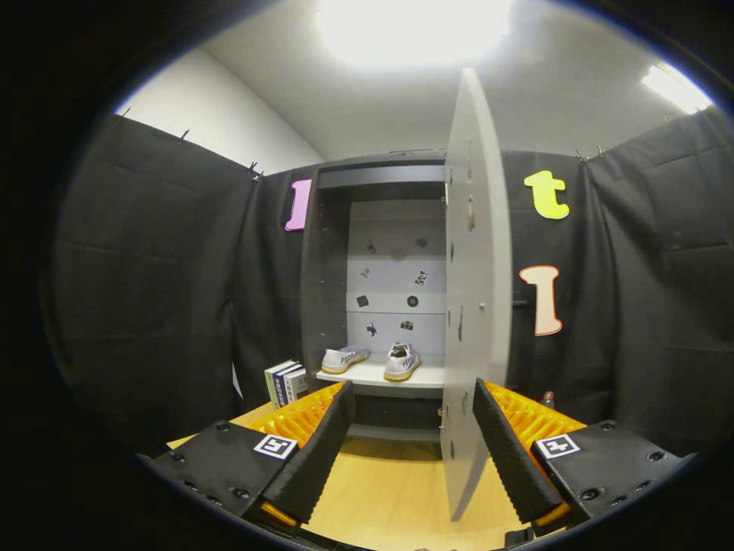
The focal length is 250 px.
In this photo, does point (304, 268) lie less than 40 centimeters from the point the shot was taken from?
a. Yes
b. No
b. No

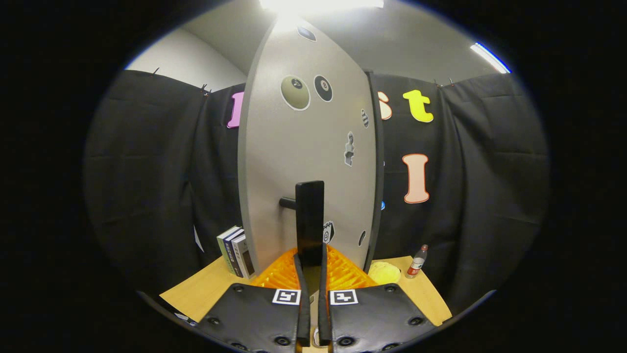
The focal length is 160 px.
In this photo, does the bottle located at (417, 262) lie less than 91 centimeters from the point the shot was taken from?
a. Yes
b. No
a. Yes

